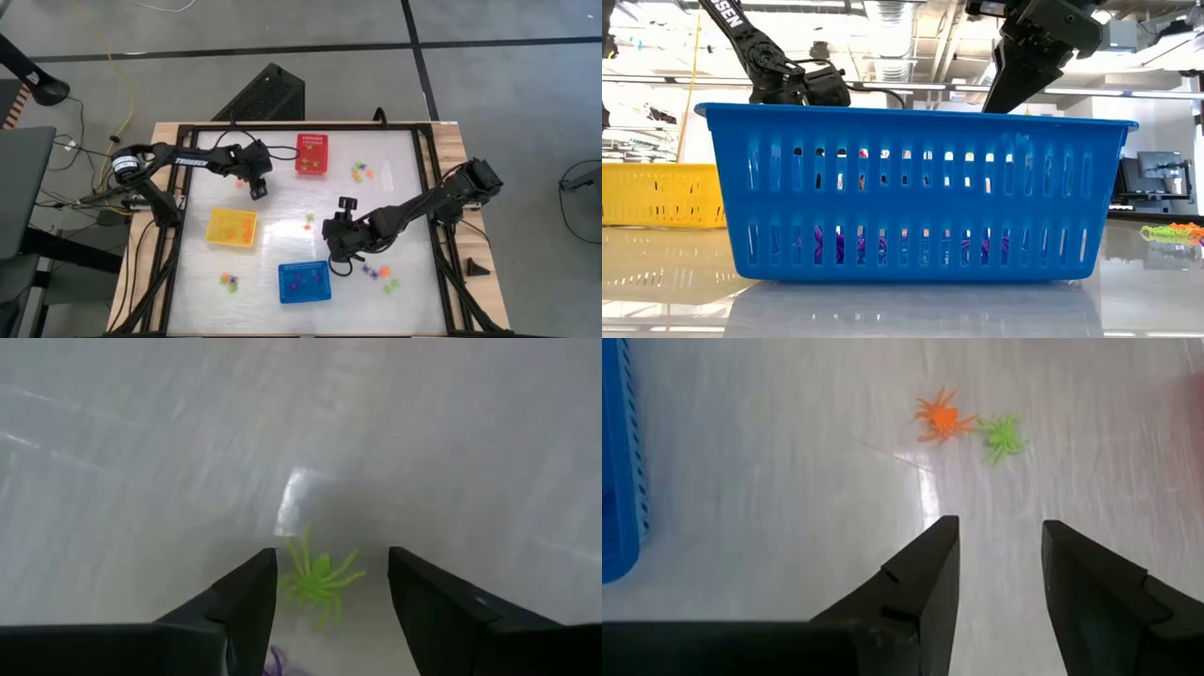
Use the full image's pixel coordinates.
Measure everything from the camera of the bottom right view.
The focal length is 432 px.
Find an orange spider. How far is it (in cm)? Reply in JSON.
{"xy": [943, 417], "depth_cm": 23.3}
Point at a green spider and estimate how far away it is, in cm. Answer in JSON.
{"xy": [999, 435], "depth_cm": 24.1}
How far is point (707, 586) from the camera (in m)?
0.180
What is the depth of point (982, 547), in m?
0.222
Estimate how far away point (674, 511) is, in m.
0.182
